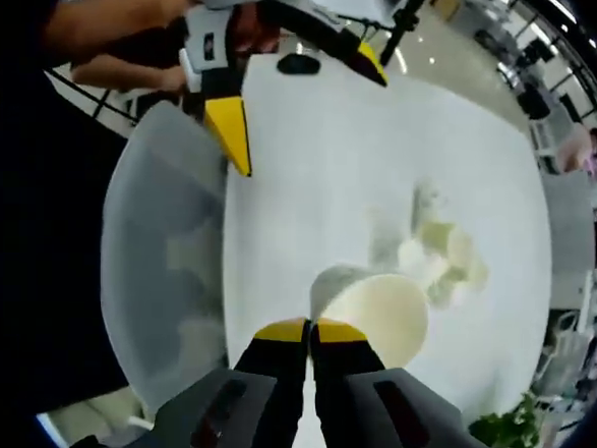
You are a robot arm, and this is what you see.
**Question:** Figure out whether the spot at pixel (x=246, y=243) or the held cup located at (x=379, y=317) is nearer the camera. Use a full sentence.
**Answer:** For the held cup located at (x=379, y=317) versus the spot at pixel (x=246, y=243), closer to the camera is the held cup located at (x=379, y=317).

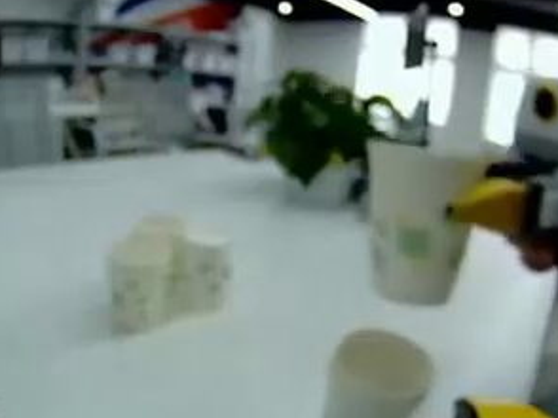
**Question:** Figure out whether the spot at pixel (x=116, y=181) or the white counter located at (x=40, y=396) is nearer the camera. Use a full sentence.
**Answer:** For the white counter located at (x=40, y=396) versus the spot at pixel (x=116, y=181), closer to the camera is the white counter located at (x=40, y=396).

